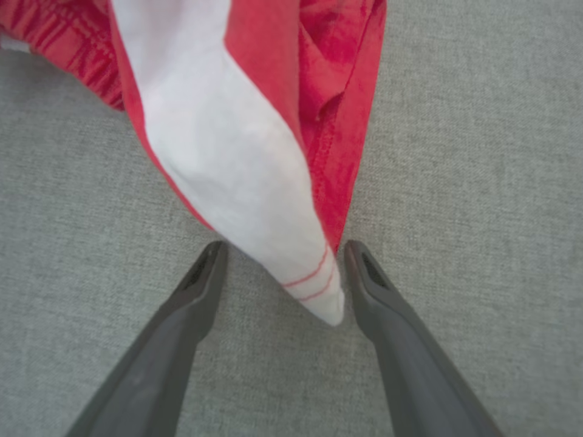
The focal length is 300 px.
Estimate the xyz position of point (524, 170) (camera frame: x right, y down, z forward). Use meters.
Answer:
(0.084, -0.017, 0.105)

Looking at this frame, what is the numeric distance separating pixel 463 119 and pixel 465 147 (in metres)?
0.012

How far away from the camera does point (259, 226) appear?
0.225 ft

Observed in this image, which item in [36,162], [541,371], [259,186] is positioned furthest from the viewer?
[36,162]

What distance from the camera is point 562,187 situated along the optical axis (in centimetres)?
10.3

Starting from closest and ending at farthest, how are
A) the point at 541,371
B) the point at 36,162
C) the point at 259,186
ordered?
the point at 259,186, the point at 541,371, the point at 36,162

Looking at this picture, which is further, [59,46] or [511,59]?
[511,59]

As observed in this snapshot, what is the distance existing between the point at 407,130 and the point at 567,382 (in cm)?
9.6

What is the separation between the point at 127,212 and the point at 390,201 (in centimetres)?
9.3

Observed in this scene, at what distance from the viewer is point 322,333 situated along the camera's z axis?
0.309ft

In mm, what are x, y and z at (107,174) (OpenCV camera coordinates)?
(-68, -16, 110)

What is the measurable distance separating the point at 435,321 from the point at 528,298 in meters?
0.032

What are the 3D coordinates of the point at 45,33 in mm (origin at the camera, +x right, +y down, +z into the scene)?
(-70, -53, 81)

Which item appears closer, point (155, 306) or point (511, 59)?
point (155, 306)

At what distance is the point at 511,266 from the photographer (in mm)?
97

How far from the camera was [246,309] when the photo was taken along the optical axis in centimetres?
9.7

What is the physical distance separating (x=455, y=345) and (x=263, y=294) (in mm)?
62

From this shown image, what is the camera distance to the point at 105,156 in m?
0.112

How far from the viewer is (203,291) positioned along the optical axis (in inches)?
3.20

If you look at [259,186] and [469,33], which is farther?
[469,33]

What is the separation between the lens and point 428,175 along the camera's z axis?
4.16 inches

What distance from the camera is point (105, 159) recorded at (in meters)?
0.111

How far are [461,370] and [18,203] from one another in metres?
0.164
